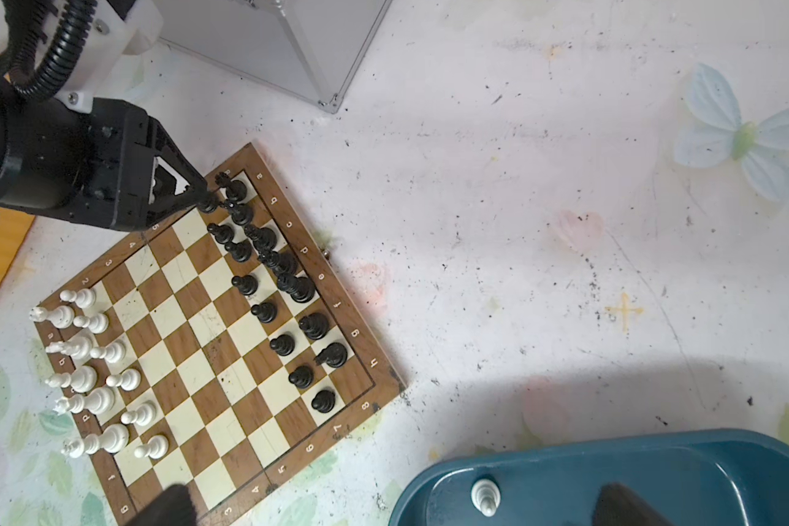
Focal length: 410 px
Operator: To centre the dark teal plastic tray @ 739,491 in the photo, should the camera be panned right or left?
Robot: right
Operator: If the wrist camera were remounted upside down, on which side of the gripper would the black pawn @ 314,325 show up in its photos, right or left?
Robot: right
